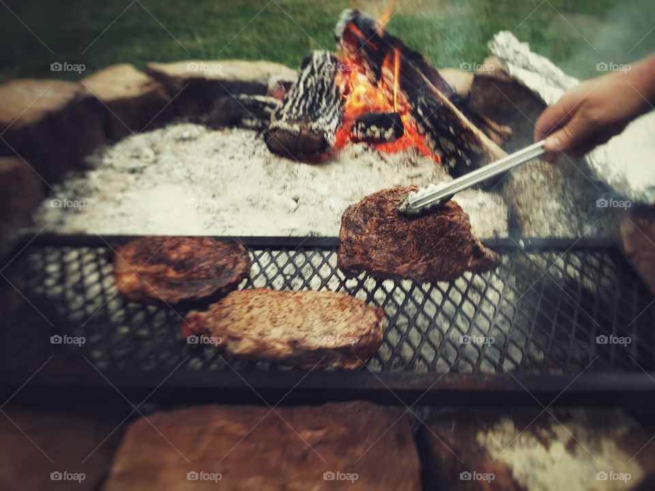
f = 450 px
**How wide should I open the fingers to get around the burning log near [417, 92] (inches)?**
I'd say 3 inches.

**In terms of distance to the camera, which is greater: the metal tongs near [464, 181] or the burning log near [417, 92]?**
My answer is the burning log.

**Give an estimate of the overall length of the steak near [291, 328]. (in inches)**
Somewhere around 9 inches.

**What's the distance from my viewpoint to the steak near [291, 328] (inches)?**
The steak near [291, 328] sits about 20 inches away.

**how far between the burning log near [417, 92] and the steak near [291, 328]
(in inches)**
19 inches or so.

